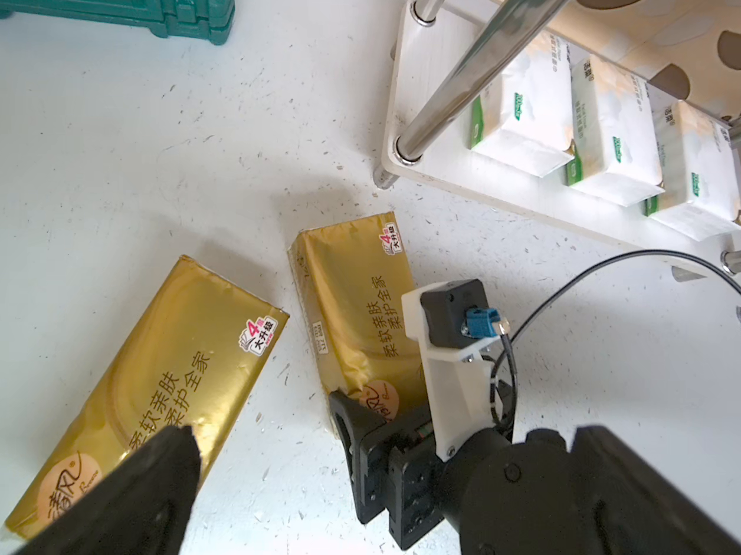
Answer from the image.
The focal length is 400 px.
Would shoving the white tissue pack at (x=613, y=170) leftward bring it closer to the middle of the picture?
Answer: yes
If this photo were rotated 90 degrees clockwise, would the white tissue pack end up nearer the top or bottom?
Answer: bottom
